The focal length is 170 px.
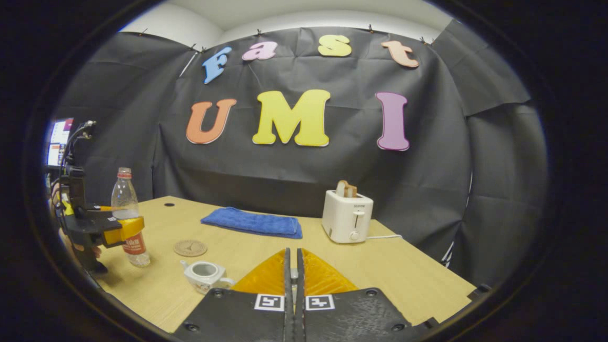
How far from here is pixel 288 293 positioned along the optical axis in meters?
0.073

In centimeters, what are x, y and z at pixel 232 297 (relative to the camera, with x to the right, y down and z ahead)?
(-3.6, 7.4, 5.8)

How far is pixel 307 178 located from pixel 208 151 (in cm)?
55.4

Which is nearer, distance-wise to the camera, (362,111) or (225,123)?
(362,111)

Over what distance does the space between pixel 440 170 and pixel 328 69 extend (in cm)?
80.7

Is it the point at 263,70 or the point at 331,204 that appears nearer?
the point at 331,204

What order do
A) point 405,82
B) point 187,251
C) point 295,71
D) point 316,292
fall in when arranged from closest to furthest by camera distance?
1. point 316,292
2. point 187,251
3. point 405,82
4. point 295,71

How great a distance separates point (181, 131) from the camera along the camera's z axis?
828 mm

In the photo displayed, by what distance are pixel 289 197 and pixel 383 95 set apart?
2.328ft

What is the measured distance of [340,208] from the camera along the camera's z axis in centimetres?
49.9

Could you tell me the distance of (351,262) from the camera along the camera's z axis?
0.373 m

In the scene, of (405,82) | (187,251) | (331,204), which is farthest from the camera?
(405,82)

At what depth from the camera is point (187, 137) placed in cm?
82.0

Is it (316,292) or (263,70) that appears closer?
(316,292)

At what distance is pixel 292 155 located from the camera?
765 millimetres

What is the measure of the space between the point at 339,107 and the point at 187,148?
0.863 metres

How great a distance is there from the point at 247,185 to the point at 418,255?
76.8 centimetres

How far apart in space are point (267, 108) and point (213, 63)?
2.446 ft

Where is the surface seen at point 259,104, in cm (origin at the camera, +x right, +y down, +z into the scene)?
(-22.6, -39.2, 80.2)

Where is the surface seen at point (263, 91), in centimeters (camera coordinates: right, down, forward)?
(-21.1, -48.3, 80.0)

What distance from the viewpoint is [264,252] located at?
1.327 feet

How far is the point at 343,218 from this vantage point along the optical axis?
49.1cm

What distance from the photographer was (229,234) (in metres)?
0.485
